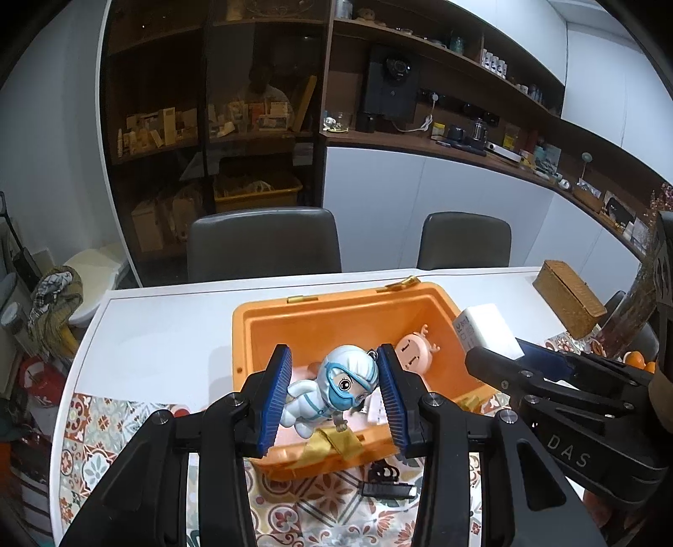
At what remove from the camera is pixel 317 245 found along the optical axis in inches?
25.14

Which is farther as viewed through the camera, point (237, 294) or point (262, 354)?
point (237, 294)

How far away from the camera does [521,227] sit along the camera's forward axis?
1288 mm

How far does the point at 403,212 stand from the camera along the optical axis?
101.4 cm

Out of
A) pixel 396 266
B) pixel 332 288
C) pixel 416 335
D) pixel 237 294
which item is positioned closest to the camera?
pixel 416 335

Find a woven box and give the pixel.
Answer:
(567, 298)

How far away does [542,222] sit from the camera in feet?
4.366

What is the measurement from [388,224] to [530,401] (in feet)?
3.326

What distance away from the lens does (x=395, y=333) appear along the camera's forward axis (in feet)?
1.335

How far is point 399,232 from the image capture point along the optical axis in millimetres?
1070

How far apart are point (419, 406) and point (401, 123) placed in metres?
1.415

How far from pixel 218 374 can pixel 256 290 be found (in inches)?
8.47

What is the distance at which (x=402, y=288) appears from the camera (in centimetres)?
35.9

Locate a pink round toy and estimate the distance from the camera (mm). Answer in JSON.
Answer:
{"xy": [414, 358], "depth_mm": 367}

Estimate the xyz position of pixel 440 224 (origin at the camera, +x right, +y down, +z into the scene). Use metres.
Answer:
(0.282, -0.162, 0.631)

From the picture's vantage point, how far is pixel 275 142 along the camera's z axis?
3.899 ft

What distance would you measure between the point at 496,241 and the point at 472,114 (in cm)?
105.4

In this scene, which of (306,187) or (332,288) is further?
(306,187)

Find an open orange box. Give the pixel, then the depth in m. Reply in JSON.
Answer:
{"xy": [269, 332], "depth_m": 0.327}

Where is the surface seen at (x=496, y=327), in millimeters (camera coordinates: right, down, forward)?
(106, 27, 143)
